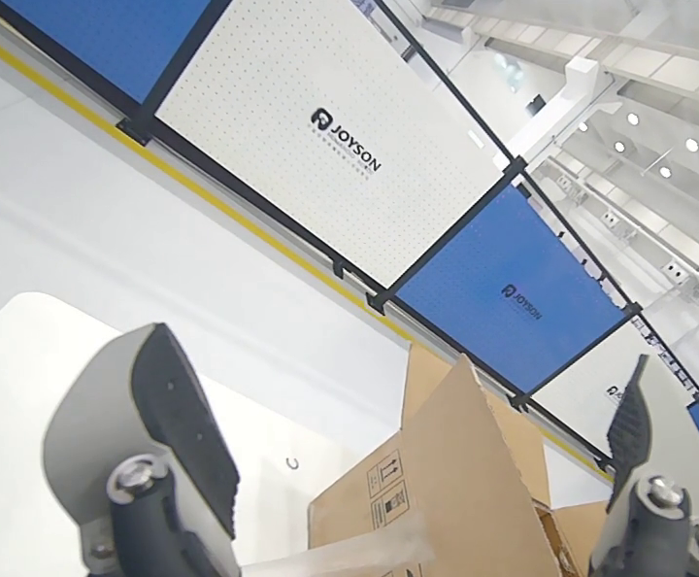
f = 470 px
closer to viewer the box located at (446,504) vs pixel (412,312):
The box located at (446,504)
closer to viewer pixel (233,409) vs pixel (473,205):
Pixel (233,409)
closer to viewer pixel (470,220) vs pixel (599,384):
Pixel (470,220)
